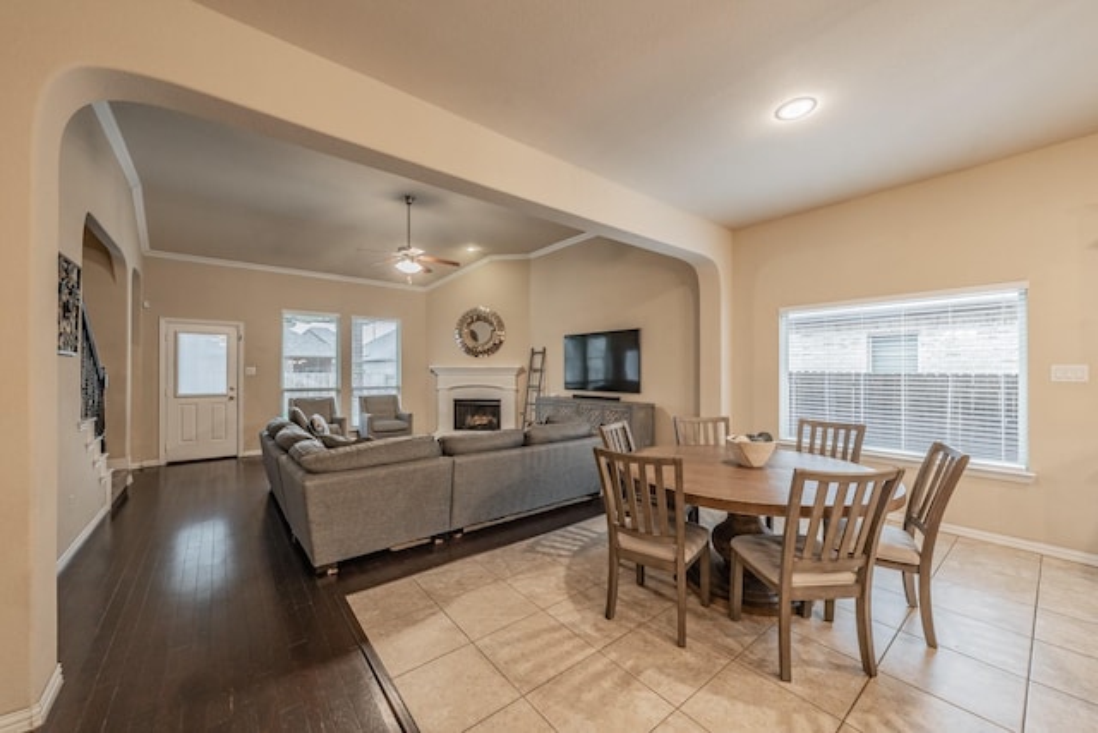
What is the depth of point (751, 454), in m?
2.52
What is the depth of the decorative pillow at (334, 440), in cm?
383.6
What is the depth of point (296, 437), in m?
3.44
